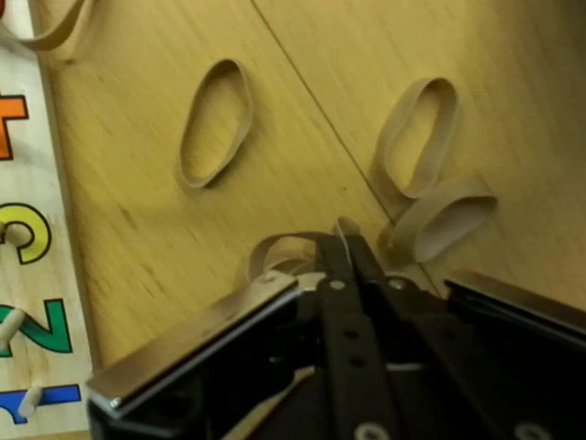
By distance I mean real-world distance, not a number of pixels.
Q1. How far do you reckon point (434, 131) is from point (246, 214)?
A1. Around 9.3 centimeters

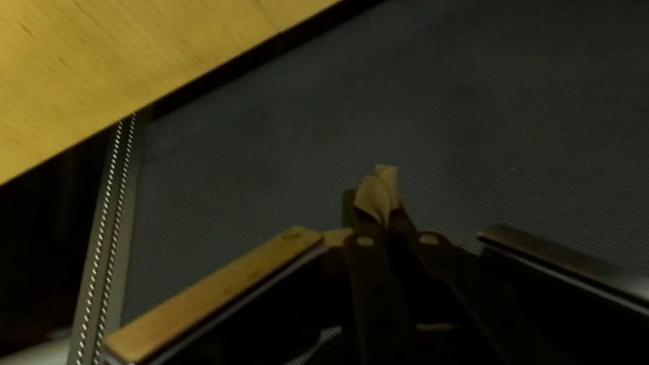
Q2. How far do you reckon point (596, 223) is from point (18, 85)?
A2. Around 42.2 centimeters

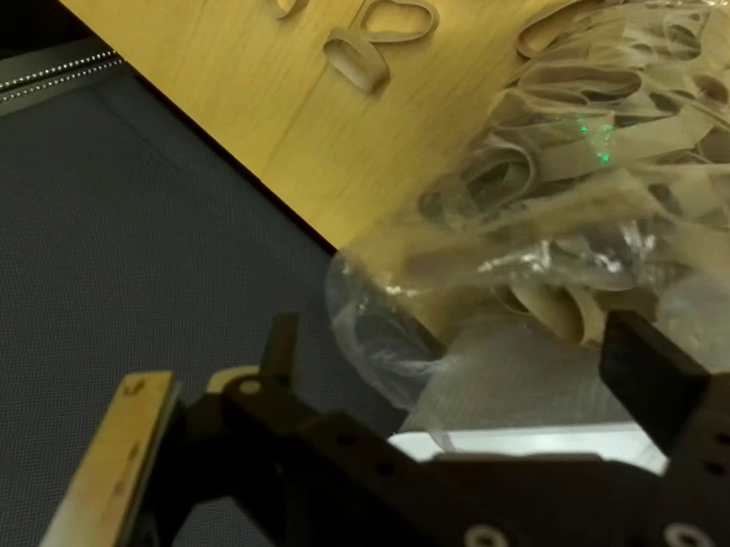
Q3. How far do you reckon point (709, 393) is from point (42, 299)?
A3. Around 42.3 centimeters

